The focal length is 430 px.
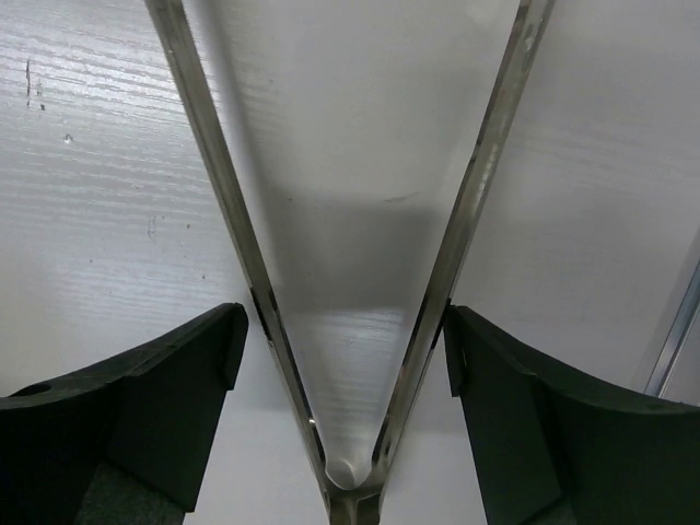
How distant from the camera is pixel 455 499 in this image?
0.651 feet

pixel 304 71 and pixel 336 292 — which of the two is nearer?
pixel 304 71

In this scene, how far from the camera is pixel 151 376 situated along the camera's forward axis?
0.297ft

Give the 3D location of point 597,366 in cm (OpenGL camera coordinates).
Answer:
(9.8, -4.4, -17.4)

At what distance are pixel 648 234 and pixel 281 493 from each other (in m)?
0.185

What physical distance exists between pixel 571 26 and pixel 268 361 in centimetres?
15.4

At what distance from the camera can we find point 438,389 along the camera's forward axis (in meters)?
0.176

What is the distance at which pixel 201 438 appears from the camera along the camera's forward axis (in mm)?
119

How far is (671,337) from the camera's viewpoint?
0.170 metres

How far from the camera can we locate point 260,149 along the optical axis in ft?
0.458

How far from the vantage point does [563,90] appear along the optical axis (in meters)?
0.137

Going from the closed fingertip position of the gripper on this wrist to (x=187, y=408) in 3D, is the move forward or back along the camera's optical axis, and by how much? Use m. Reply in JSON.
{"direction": "back", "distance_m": 0.040}

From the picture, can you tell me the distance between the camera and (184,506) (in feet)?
0.353

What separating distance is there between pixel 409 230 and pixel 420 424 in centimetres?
8.6

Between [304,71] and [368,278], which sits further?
[368,278]

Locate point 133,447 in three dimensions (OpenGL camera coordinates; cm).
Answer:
(-4.5, -3.7, -8.4)

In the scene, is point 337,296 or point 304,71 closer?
point 304,71

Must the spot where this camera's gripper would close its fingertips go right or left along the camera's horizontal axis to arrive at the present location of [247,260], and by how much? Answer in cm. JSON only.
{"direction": "left", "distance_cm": 3.3}

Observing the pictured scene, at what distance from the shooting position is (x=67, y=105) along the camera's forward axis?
0.437 feet

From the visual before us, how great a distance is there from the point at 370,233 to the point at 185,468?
0.089 meters

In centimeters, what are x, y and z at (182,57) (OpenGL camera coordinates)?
(-5.3, 6.1, -12.8)

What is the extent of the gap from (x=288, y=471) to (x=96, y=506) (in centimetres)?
12.4

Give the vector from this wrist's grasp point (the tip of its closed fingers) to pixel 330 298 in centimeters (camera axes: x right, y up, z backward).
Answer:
(-0.5, 0.5, -1.0)

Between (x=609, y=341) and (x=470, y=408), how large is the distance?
82 millimetres

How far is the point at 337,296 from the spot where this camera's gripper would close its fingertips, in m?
0.011
